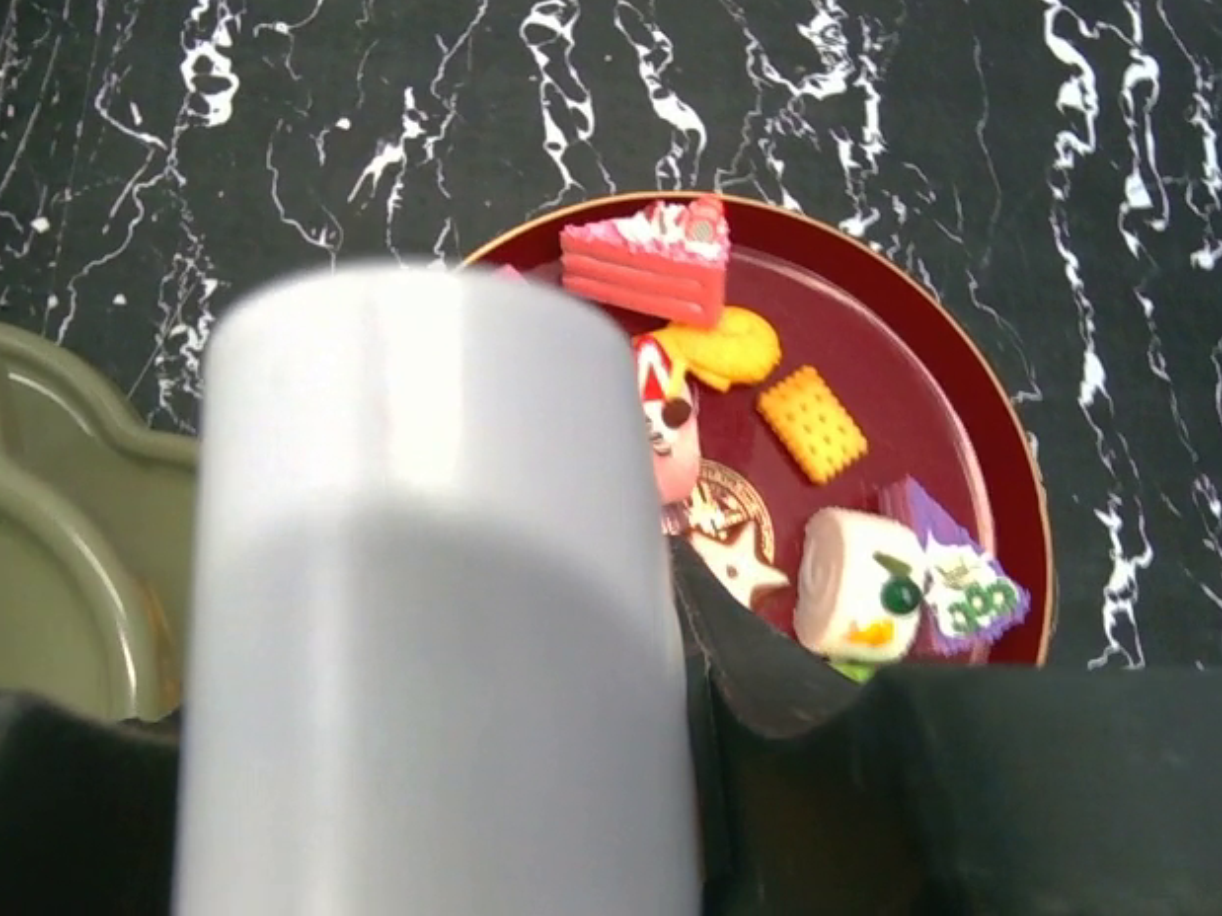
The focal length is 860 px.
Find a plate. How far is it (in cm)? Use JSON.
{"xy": [865, 324], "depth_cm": 40.1}
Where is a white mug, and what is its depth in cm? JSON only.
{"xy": [376, 654], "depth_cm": 6.6}
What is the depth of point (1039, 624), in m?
0.36
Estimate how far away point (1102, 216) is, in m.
0.44
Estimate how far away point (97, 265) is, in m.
0.36
